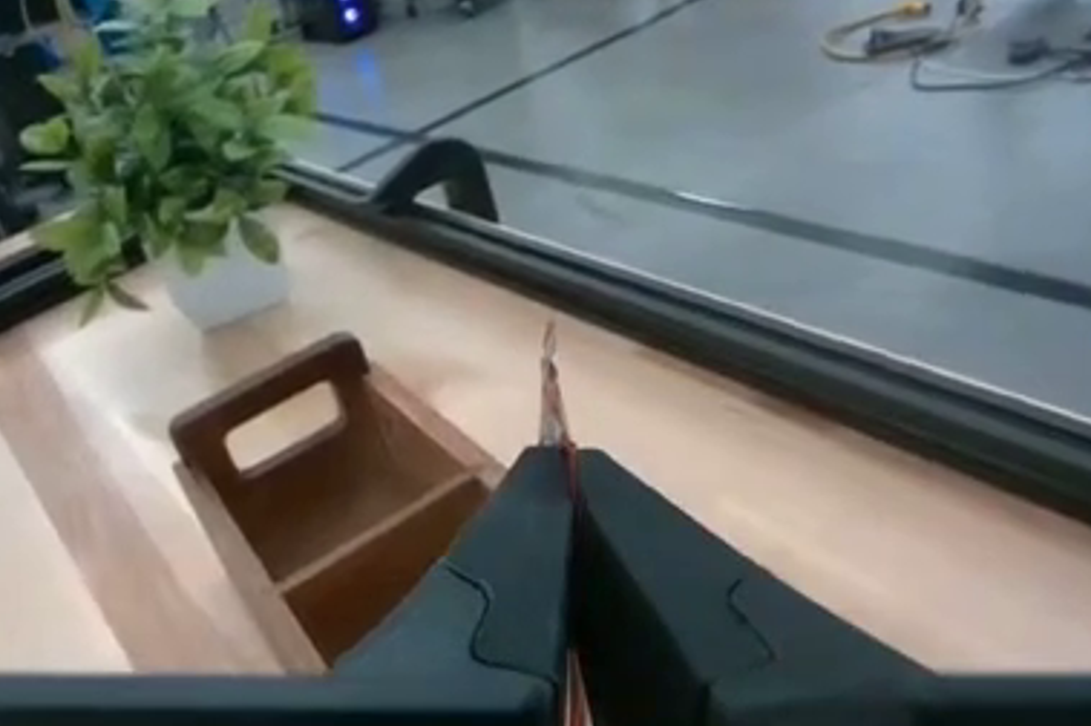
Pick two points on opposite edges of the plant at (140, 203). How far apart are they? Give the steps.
True size ≈ 14.6 cm
Opposite edges: (90, 300), (228, 37)
Size in the image = √((228 - 90)² + (300 - 37)²) = 297 px
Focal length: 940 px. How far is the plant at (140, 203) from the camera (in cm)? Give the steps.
Distance = focal length × true size / size in the image = 940 × 14.6 / 297 = 46.2 cm
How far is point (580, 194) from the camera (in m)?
2.65
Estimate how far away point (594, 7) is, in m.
4.24
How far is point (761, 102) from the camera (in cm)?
287.3
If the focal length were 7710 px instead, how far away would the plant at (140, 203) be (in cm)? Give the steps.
Distance = focal length × true size / size in the image = 7710 × 14.6 / 297 = 379.0 cm
